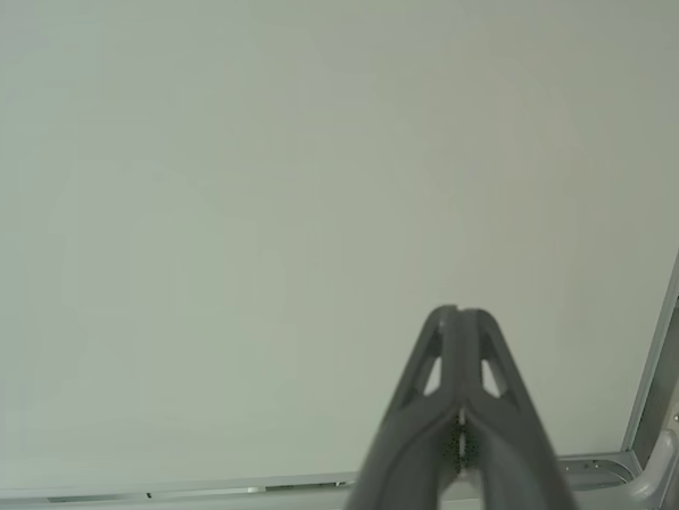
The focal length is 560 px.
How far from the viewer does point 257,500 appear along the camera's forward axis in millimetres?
906

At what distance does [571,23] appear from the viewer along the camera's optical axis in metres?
0.599

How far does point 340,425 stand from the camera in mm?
913

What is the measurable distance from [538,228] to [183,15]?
487 mm

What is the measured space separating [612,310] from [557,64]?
37.6 centimetres

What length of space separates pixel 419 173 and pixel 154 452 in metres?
0.641

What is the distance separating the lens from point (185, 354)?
85.4 centimetres

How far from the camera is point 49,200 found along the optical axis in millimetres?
743

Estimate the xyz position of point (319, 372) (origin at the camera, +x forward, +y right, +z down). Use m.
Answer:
(0.863, -0.029, 0.180)

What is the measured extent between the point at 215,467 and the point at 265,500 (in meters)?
0.120

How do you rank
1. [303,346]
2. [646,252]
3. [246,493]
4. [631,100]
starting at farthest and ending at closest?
1. [246,493]
2. [303,346]
3. [646,252]
4. [631,100]

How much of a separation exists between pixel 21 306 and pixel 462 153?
2.038 ft

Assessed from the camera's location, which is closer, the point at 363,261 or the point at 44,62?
the point at 44,62

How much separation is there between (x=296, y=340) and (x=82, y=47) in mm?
443

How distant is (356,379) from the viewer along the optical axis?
0.867 m

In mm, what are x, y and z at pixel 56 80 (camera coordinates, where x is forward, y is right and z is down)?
(673, -303, -189)

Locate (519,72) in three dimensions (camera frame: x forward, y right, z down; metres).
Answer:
(0.631, 0.208, -0.212)

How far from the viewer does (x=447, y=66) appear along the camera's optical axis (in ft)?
2.085

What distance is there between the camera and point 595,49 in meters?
0.609

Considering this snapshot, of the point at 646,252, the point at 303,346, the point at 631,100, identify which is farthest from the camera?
the point at 303,346

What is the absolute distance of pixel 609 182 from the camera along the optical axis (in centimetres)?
68.3

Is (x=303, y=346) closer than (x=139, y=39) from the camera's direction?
No
